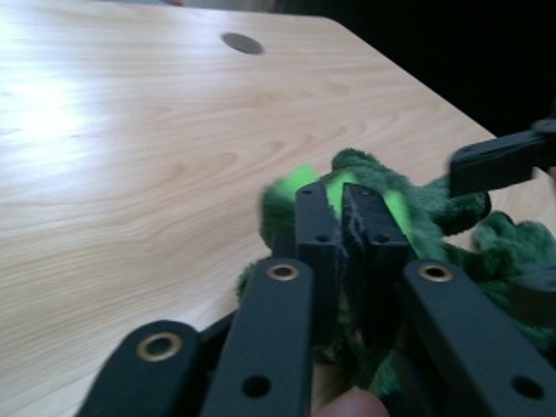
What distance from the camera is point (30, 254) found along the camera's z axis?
179mm

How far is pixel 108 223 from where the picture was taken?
0.670ft

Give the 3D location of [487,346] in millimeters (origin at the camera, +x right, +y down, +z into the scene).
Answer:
(30, 20, 52)

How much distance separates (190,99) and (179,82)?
0.026 meters

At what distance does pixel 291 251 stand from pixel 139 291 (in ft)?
0.393

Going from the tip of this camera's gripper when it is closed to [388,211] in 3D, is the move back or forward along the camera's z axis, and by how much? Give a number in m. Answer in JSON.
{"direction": "back", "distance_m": 0.019}

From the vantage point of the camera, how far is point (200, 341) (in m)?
0.062

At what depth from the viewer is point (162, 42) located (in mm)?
366

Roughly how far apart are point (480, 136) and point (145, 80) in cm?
40.7

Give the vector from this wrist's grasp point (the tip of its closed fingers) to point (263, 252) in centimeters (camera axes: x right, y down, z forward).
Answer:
(-2.4, 1.8, 11.0)

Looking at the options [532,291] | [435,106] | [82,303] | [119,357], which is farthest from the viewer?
[435,106]

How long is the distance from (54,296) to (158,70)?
8.79 inches

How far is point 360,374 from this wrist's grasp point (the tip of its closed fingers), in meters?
0.094

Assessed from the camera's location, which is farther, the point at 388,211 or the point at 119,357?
the point at 388,211

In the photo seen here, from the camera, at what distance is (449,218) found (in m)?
0.180

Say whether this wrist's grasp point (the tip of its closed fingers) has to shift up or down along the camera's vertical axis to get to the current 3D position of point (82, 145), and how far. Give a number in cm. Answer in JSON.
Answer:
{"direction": "up", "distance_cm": 4.7}

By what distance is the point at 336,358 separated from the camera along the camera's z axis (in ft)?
0.598

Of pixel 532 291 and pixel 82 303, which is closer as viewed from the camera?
pixel 532 291

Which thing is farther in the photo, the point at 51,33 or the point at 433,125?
the point at 433,125

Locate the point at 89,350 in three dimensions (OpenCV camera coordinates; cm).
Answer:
(-7.7, 5.8, 15.8)

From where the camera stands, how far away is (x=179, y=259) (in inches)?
7.96

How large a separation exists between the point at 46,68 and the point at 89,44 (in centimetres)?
5.6

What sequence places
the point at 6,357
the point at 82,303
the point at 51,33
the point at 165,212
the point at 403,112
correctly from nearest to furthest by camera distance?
the point at 6,357 < the point at 82,303 < the point at 165,212 < the point at 51,33 < the point at 403,112

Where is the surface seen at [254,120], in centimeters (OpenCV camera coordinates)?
(-1.9, -7.4, 32.1)

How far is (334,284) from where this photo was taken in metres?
0.079

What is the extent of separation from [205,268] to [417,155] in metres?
0.264

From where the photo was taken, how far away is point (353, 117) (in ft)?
1.274
